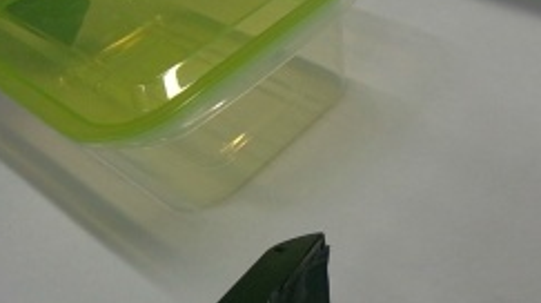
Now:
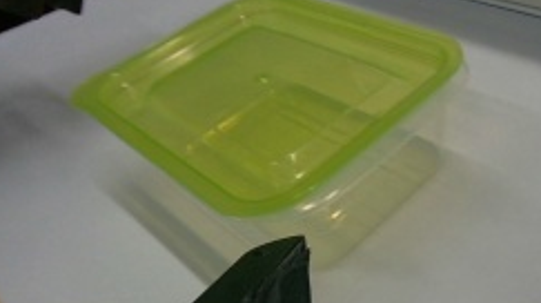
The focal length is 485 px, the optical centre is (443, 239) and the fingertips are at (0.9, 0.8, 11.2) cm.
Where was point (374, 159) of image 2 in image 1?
[251, 80]
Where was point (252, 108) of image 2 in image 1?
[118, 26]
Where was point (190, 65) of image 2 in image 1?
out of view
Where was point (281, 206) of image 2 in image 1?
[144, 130]
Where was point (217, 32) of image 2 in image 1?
out of view
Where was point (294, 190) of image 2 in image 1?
[158, 113]
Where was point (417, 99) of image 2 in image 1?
[300, 15]
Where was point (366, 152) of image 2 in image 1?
[241, 73]
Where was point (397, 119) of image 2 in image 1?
[276, 37]
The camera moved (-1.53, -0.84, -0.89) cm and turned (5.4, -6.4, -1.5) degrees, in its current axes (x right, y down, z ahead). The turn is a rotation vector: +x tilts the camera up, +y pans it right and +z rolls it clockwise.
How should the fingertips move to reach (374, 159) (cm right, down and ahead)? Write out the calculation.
In image 1: (251, 80)
Lens distortion: small
Without the rotation = (251, 80) rotated by (-5.4, 6.4, 1.5) degrees = (319, 130)
Parallax in x = 319 - 374 = -55 px
Pixels from centre = 319 - 443 = -124 px
Depth = (focal length × move right - pixels from centre × move ahead) / parallax = (485 × (-1.53) - (-124) × (-0.89)) / (-55) = (-742.05 - 110.36) / (-55) = -852.41 / (-55) = 15.5 cm
Right of the camera = (x - centre x) × depth / focal length = (374 - 443) × 15.5 / 485 = -2.2 cm
Down from the camera = (y - centre y) × depth / focal length = (159 - 239) × 15.5 / 485 = -2.6 cm
From the fingertips = (right, down, depth) - fingertips = (-2.2, -2.6, 15.5) - (0.9, 0.8, 11.2) = (-3.1, -3.4, 4.3) cm
Would the fingertips close on that exact spot? no
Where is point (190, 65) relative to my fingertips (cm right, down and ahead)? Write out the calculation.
In image 1: out of view, so can't triangulate
Depth ≈ 23.4 cm
Right of the camera = (x - centre x) × depth / focal length = (190 - 443) × 23.4 / 485 = -12.2 cm
Down from the camera = (y - centre y) × depth / focal length = (65 - 239) × 23.4 / 485 = -8.4 cm
From the fingertips = (right, down, depth) - fingertips = (-12.2, -8.4, 23.4) - (0.9, 0.8, 11.2) = (-13.1, -9.2, 12.2) cm
Would the fingertips close on that exact spot? no
